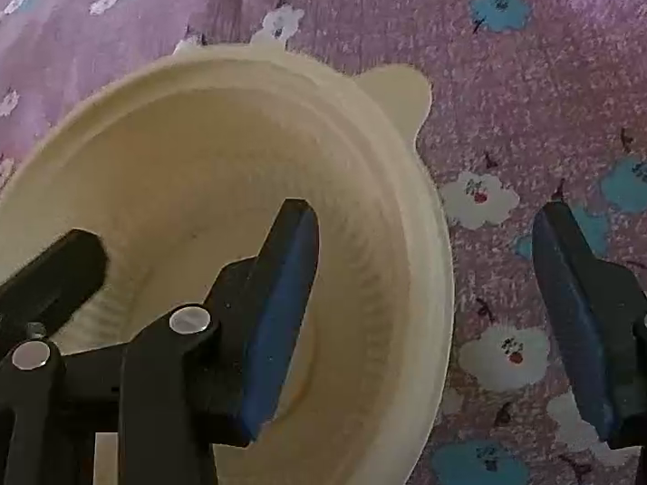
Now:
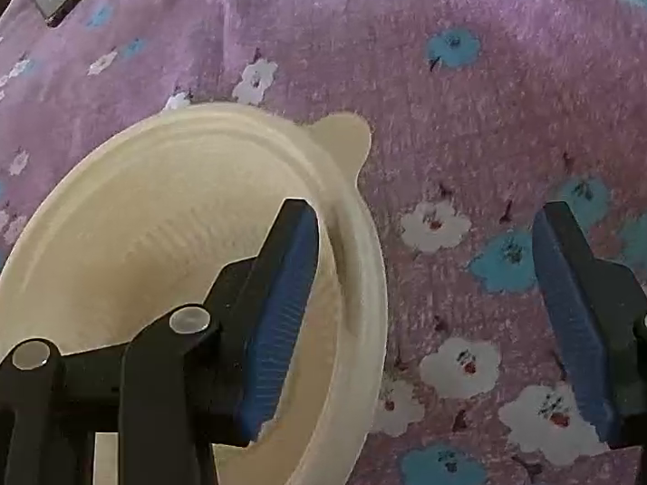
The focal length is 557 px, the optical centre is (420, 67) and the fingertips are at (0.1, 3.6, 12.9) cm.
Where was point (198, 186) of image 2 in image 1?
[217, 135]
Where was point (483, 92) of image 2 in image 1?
[533, 59]
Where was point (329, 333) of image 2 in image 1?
[380, 306]
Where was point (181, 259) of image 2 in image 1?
[198, 212]
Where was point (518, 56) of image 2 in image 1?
[572, 25]
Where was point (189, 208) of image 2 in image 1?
[206, 157]
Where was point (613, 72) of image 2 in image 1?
out of view
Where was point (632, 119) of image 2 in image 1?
out of view
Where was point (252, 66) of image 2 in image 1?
[274, 13]
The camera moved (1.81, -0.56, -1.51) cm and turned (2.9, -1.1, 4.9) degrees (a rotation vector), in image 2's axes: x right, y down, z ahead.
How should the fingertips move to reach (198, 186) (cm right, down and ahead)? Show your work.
Same point in image 1: (217, 135)
Lens distortion: too large to triangulate
Estimated depth ≈ 16.5 cm
Right of the camera ≈ -7.1 cm
Down from the camera ≈ 3.8 cm
From the fingertips = (right, down, depth) − fingertips = (-7.1, 3.8, 16.5) − (0.1, 3.6, 12.9) = (-7.2, 0.2, 3.6) cm
Is that point where the fingertips would close? no
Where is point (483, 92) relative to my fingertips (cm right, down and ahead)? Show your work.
Same point in image 1: (533, 59)
Lens distortion: small
Without the rotation = (533, 59) rotated by (-2.9, 1.1, -4.9) degrees = (544, 77)
Parallax in x = 544 − 483 = 61 px
Pixels from centre = 544 − 420 = 124 px
Depth = (focal length × move right − pixels from centre × move ahead) / parallax = (557 × 1.81 − 124 × (-1.51)) / 61 = (1008.17 − (-187.24)) / 61 = 1195.41 / 61 = 19.6 cm
Right of the camera = (x − centre x) × depth / focal length = (483 − 420) × 19.6 / 557 = 2.2 cm
Down from the camera = (y − centre y) × depth / focal length = (92 − 67) × 19.6 / 557 = 0.9 cm
From the fingertips = (right, down, depth) − fingertips = (2.2, 0.9, 19.6) − (0.1, 3.6, 12.9) = (2.1, -2.7, 6.7) cm
Is that point where the fingertips would close? no
